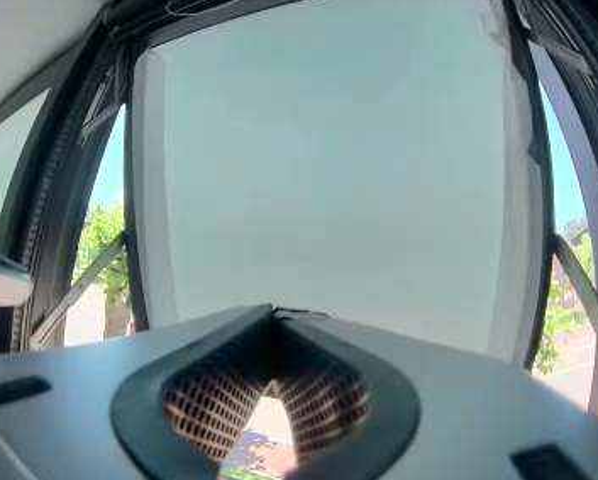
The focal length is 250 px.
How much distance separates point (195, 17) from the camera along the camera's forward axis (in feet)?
1.213

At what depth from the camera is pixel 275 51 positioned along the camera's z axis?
1.276ft

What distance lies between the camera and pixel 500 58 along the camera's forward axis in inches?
11.74

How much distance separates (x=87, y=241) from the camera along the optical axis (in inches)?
17.22

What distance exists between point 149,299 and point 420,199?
0.602 metres

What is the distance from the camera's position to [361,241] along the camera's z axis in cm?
41.8

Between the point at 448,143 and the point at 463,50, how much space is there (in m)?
0.166

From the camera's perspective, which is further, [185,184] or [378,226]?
[185,184]

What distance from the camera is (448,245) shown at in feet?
1.262

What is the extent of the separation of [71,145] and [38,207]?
0.441 feet

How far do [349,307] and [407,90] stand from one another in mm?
371

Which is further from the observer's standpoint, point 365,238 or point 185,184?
point 185,184

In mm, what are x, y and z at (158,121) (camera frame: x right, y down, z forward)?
(-312, -252, 472)

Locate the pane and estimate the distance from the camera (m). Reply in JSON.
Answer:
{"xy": [322, 158], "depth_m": 0.408}

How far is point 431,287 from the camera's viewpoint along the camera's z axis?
15.90 inches

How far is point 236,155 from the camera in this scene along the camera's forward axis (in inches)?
17.52

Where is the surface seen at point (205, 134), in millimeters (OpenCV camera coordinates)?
(-184, -203, 452)
